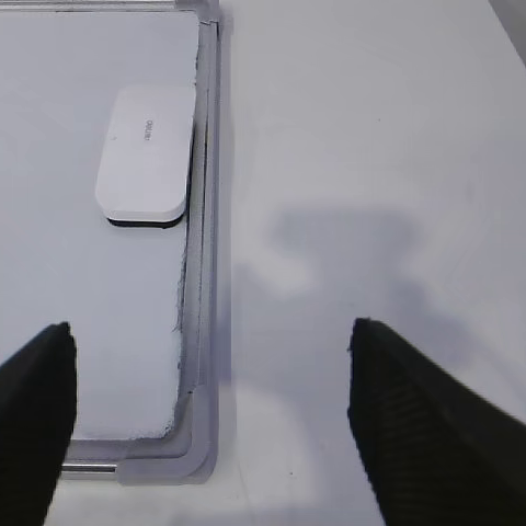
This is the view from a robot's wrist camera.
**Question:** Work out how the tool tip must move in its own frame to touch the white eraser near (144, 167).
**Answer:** Left: 4.2 cm, then down: 3.3 cm, then forward: 26.3 cm.

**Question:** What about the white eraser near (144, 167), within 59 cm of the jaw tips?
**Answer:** Yes.

